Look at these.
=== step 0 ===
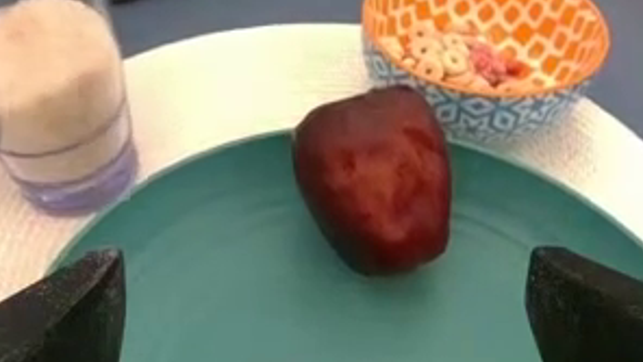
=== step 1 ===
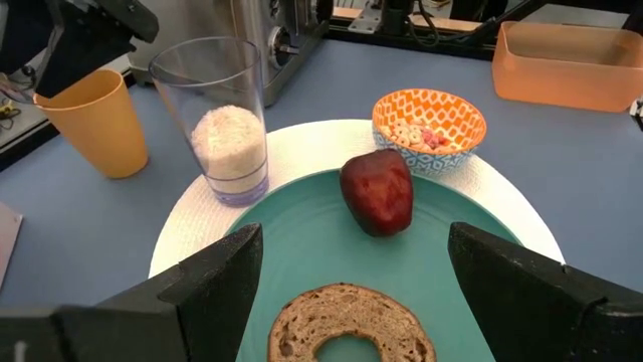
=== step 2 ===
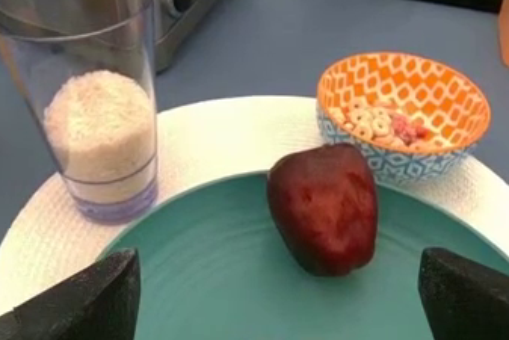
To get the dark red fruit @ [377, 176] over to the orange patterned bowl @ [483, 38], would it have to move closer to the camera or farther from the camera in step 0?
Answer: Farther
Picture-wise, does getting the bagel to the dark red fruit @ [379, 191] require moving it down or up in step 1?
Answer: Up
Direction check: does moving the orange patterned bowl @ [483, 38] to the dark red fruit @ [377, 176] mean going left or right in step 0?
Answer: Left
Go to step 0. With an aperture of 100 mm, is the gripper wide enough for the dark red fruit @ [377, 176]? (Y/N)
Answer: Y
